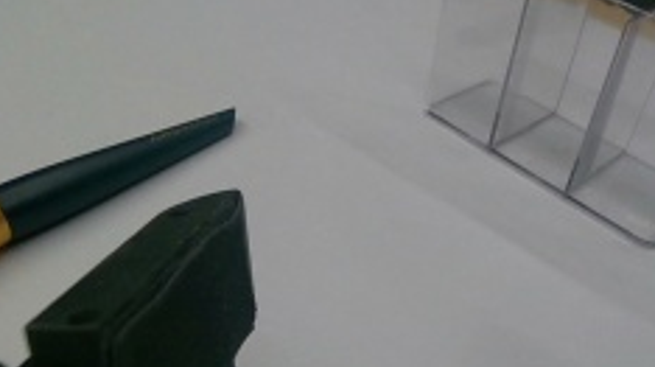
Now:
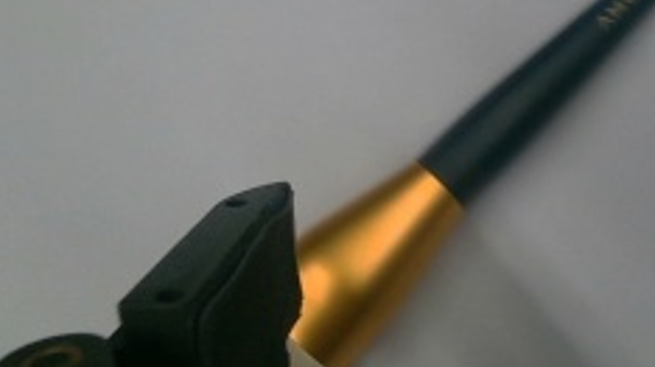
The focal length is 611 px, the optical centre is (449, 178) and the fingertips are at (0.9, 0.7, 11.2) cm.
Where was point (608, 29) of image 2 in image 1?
[158, 145]
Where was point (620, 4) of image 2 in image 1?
[169, 135]
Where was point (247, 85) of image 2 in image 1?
out of view
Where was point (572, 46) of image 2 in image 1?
[129, 149]
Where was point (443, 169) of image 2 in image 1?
[2, 198]
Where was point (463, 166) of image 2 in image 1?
[19, 200]
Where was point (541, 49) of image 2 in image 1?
[107, 152]
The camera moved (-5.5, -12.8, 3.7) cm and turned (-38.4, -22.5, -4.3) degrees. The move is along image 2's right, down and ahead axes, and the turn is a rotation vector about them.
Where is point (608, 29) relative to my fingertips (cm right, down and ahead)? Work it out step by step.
Same point in image 1: (158, 145)
Lens distortion: small
Corrected for the turn = (158, 145) rotated by (38.4, 22.5, 4.3) degrees = (401, -351)
Parallax in y = -351 − 29 = -380 px
Pixels from centre = -351 − 178 = -529 px
Depth = (focal length × move down − pixels from centre × move ahead) / parallax = (611 × (-12.8) − (-529) × 3.7) / (-380) = (-7820.8 − (-1957.3)) / (-380) = -5863.5 / (-380) = 15.4 cm
Right of the camera = (x − centre x) × depth / focal length = (608 − 449) × 15.4 / 611 = 4.0 cm
Down from the camera = (y − centre y) × depth / focal length = (29 − 178) × 15.4 / 611 = -3.8 cm
From the fingertips = (right, down, depth) − fingertips = (4.0, -3.8, 15.4) − (0.9, 0.7, 11.2) = (3.1, -4.5, 4.2) cm
If I closed now, would that point be between the fingertips? no
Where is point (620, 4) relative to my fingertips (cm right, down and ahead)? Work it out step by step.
Same point in image 1: (169, 135)
Lens distortion: small
Corrected for the turn = (169, 135) rotated by (38.4, 22.5, 4.3) degrees = (412, -368)
Parallax in y = -368 − 4 = -372 px
Pixels from centre = -368 − 178 = -546 px
Depth = (focal length × move down − pixels from centre × move ahead) / parallax = (611 × (-12.8) − (-546) × 3.7) / (-372) = (-7820.8 − (-2020.2)) / (-372) = -5800.6 / (-372) = 15.6 cm
Right of the camera = (x − centre x) × depth / focal length = (620 − 449) × 15.6 / 611 = 4.4 cm
Down from the camera = (y − centre y) × depth / focal length = (4 − 178) × 15.6 / 611 = -4.4 cm
From the fingertips = (right, down, depth) − fingertips = (4.4, -4.4, 15.6) − (0.9, 0.7, 11.2) = (3.5, -5.1, 4.4) cm
If I closed now, would that point be between the fingertips? no
